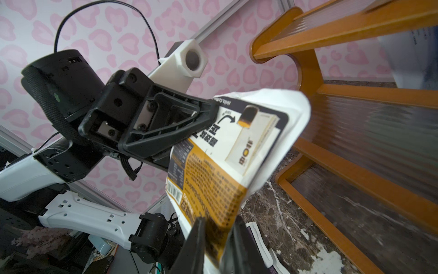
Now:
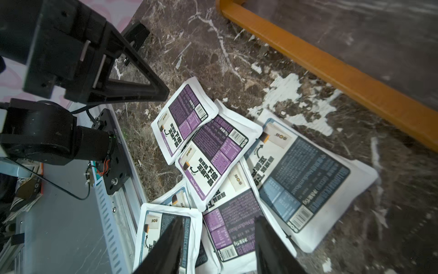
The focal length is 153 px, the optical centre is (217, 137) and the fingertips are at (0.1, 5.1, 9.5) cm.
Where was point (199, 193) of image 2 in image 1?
out of view
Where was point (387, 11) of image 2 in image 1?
[407, 228]
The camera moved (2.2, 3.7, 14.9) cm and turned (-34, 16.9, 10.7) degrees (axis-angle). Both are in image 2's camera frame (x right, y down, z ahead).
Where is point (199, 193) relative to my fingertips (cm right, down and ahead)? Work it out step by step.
In image 1: out of view, so can't triangulate
Depth by eye ≈ 20.2 cm
Right of the camera ≈ -2.4 cm
Down from the camera ≈ 6.9 cm
From the fingertips = (right, down, depth) − fingertips = (-2.4, 6.9, 20.2) − (0.1, 5.1, 9.5) = (-2.5, 1.8, 10.7) cm
Would closing now pinch that exact spot? no
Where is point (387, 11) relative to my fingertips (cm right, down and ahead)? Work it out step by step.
In image 1: (407, 228)
Lens distortion: small, but non-square pixels can throw off triangulation
Depth by eye ≈ 16.2 cm
Right of the camera ≈ 18.0 cm
Down from the camera ≈ -12.4 cm
From the fingertips = (right, down, depth) − fingertips = (18.0, -12.4, 16.2) − (0.1, 5.1, 9.5) = (17.9, -17.5, 6.7) cm
Would closing now pinch that exact spot? no
